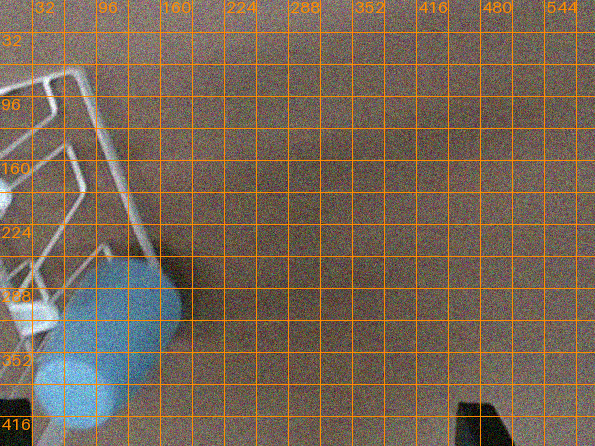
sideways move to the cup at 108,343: left: 11 cm
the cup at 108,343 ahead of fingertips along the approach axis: 29 cm
